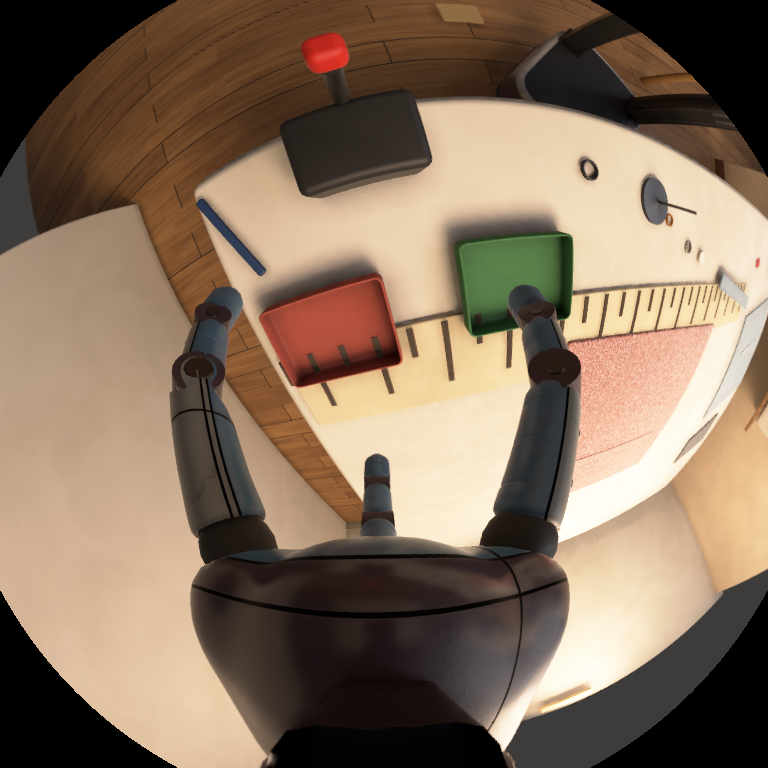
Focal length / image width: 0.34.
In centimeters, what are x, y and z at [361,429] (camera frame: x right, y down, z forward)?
(-4.4, 8.8, 50.2)

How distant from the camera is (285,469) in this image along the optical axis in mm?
1706

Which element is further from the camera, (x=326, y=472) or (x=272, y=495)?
(x=326, y=472)

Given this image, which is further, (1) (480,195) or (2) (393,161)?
(1) (480,195)

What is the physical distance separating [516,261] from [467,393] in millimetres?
235

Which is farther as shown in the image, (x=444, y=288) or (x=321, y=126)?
(x=444, y=288)

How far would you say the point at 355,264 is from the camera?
1.020 ft

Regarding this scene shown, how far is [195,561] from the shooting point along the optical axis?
2.388ft

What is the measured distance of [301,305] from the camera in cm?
33.4

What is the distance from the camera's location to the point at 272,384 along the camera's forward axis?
1333 millimetres

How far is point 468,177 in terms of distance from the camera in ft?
0.78

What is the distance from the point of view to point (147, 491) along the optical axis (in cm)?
64.2

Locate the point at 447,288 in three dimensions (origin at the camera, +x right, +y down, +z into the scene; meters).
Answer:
(0.086, -0.130, 0.334)

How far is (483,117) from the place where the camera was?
7.18 inches

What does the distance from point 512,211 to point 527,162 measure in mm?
77

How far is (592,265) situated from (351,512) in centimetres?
258.1

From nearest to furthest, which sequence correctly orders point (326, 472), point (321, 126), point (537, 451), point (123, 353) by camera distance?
point (537, 451), point (321, 126), point (123, 353), point (326, 472)

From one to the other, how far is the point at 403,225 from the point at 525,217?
0.17 m

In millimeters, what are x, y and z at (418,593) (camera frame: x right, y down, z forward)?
(4, 23, 23)

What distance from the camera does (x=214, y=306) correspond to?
0.09 meters

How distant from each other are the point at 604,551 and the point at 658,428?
1.91 meters

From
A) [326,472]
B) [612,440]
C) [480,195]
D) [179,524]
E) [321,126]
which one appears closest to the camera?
[321,126]

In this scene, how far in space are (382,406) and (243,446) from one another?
1228 millimetres
